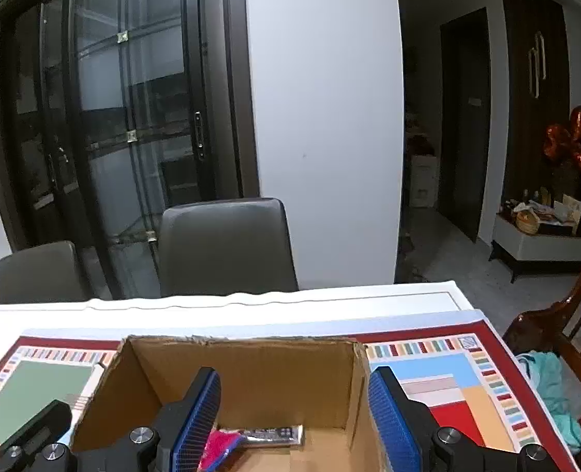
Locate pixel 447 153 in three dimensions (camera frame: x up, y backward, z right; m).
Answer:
(0.899, -2.955, 1.595)

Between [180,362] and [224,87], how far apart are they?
1.219 m

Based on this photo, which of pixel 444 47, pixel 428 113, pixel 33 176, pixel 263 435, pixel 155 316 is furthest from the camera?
pixel 428 113

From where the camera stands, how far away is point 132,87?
1.226 metres

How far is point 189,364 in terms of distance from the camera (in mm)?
285

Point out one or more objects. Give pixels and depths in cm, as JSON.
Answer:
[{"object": "dark flat bar", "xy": [272, 435], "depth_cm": 29.4}]

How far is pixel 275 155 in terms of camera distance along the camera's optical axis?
1.245 meters

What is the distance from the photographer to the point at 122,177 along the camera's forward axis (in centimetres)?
139.2

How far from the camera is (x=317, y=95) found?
3.784ft

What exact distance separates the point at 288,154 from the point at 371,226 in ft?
1.538

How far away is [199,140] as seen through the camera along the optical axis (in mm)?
1310

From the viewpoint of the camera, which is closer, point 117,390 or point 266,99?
point 117,390

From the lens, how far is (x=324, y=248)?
4.586 feet

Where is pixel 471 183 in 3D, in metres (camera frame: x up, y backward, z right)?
(0.531, -2.540, 1.618)

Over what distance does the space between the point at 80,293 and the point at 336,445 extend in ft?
2.458

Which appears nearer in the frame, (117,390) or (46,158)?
(117,390)

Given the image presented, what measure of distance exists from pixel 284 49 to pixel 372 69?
1.114ft

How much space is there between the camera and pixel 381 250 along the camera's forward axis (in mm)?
1401
